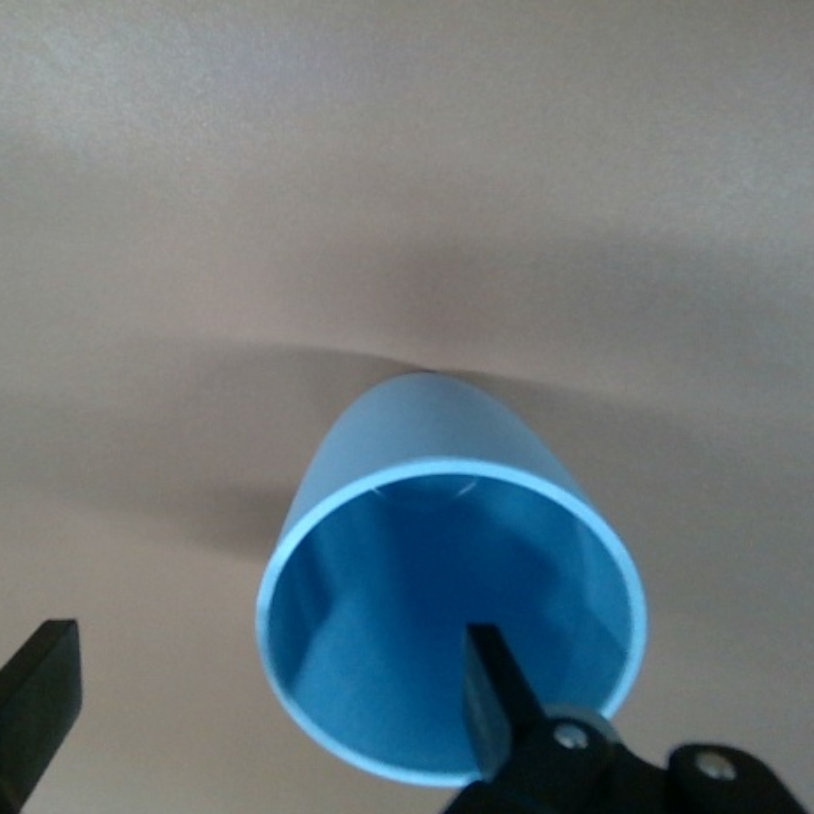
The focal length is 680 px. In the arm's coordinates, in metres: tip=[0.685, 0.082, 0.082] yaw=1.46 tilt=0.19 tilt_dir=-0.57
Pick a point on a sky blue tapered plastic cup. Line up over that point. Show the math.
Sky blue tapered plastic cup: pixel (436, 523)
Where the gripper would land: (309, 497)
Gap right in the picture ≈ 0.045 m
Gap up in the picture ≈ -0.005 m
Picture right, in the arm's axes = (cos(yaw), sin(yaw)) = (cos(1.46), sin(1.46)) = (0.111, 0.994)
Picture up, in the arm's axes = (-sin(yaw), cos(yaw)) = (-0.994, 0.111)
Move = gap right · picture right + gap up · picture up = 0.045 · (0.111, 0.994) + (-0.005) · (-0.994, 0.111) = (0.010, 0.044) m
Goal = tip + move = (0.685, 0.082) + (0.010, 0.044) = (0.695, 0.126) m
Length of the move = √(0.010² + 0.044²) = 0.045 m
Already lined up (within 0.02 m)? 0.045 ≥ 0.02, so no
